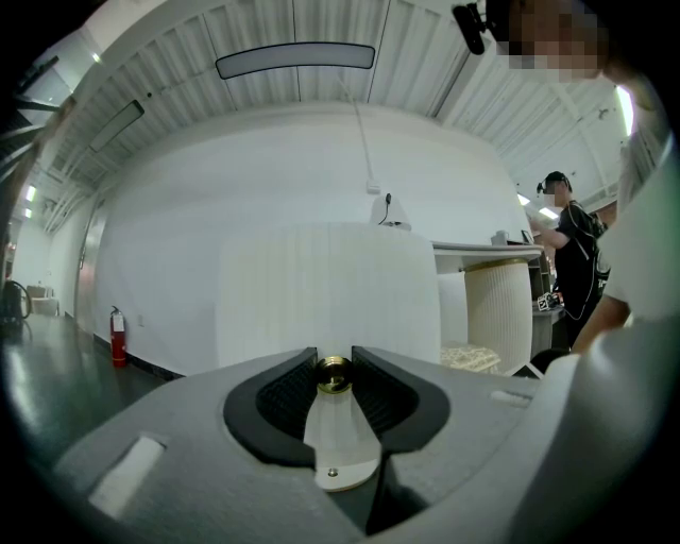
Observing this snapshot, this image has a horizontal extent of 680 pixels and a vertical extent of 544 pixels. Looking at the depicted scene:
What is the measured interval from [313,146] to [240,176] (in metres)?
0.601

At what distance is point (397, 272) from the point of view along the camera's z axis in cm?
14.1

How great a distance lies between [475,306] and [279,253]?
763 millimetres

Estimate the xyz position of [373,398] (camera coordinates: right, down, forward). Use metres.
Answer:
(0.021, 0.076, 0.078)

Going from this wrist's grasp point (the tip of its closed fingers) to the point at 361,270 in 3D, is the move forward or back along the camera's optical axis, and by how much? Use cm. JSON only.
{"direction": "forward", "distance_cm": 2.4}

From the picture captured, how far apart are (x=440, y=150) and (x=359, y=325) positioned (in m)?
1.863

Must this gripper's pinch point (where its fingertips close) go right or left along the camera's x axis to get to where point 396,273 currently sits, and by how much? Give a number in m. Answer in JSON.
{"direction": "right", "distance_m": 0.046}

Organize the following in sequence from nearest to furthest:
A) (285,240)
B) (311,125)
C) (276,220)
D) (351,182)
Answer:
(285,240), (276,220), (351,182), (311,125)

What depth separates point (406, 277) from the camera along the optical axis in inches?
5.64

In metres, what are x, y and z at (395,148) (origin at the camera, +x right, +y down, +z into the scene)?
(0.488, -1.025, 1.119)

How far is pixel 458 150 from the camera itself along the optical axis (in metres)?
1.216

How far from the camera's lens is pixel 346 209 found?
95.7 centimetres

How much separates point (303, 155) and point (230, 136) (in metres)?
0.838

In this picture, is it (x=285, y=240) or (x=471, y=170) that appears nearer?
(x=285, y=240)

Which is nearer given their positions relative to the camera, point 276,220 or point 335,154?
point 276,220

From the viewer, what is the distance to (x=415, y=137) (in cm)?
118.1

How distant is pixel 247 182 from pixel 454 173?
1705 millimetres

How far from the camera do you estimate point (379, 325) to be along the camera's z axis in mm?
132

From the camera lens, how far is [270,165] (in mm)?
998

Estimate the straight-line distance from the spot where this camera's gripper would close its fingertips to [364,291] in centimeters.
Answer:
4.4

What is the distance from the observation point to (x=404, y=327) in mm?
138

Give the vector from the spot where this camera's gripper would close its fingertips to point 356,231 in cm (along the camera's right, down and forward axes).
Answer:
(0.8, -8.8, 2.9)

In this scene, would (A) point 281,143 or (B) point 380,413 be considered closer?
(B) point 380,413

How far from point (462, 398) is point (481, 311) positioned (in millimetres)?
705

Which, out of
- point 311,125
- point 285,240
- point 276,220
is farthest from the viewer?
point 311,125

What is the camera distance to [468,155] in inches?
47.99

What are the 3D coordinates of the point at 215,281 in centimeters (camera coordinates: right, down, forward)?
(-72.6, 6.7, 81.5)
